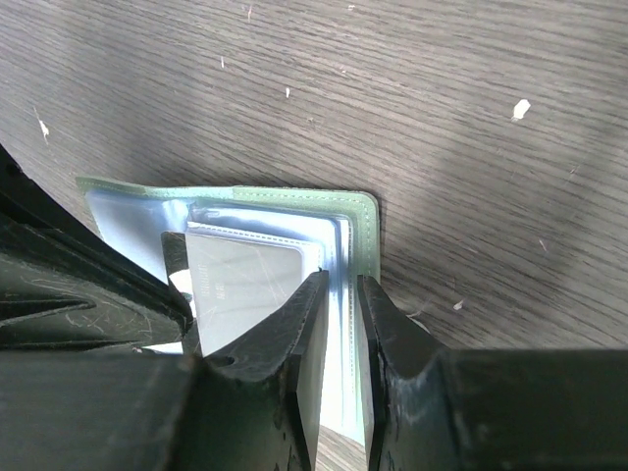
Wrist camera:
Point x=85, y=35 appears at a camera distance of 221 mm.
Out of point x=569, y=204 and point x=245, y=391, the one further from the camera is point x=569, y=204.
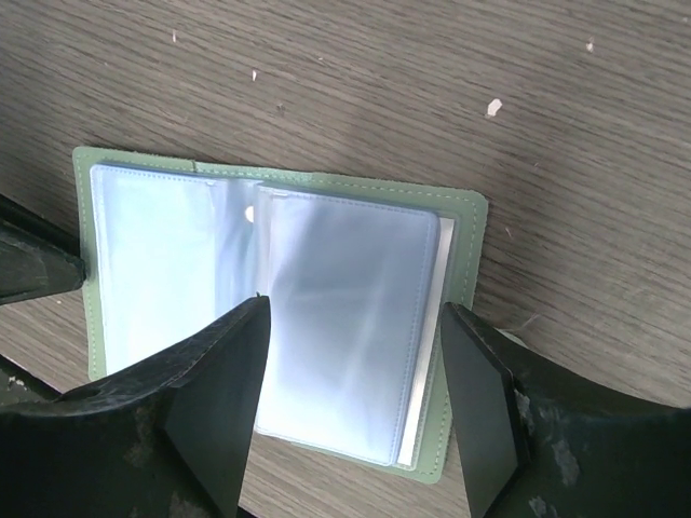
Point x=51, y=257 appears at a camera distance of 180 mm.
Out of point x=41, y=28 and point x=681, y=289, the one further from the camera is point x=41, y=28.
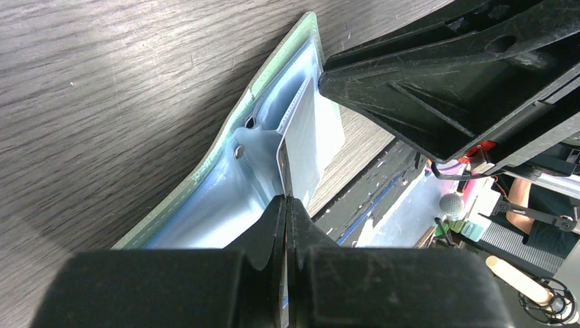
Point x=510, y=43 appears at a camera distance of 112 mm.
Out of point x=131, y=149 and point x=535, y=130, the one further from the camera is point x=535, y=130.
